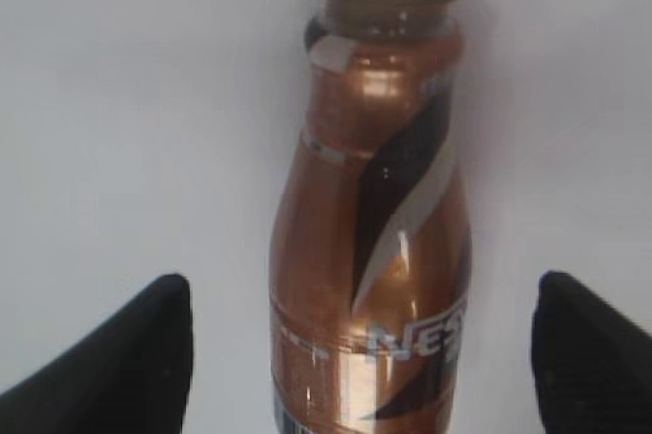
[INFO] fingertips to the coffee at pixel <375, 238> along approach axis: 1.4 inches
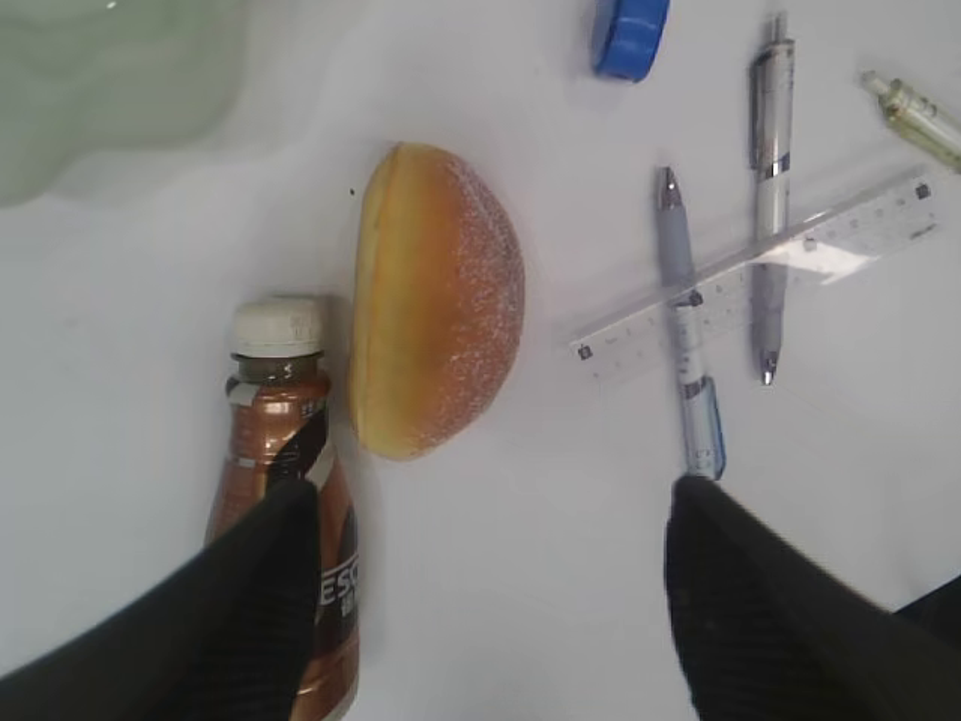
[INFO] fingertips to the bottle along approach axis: 5.2 inches
